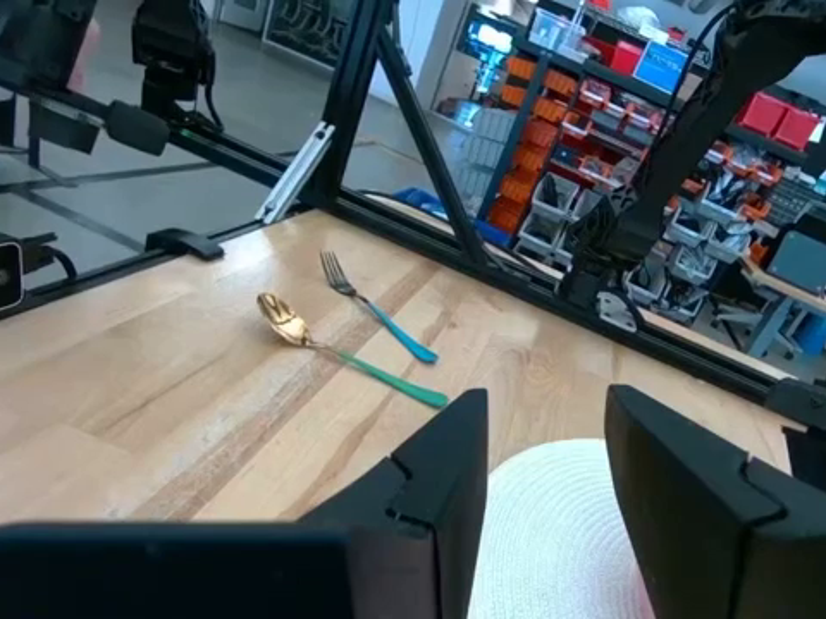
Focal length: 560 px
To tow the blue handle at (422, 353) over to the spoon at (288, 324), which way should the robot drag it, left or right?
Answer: Left
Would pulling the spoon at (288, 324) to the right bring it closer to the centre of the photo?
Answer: Yes
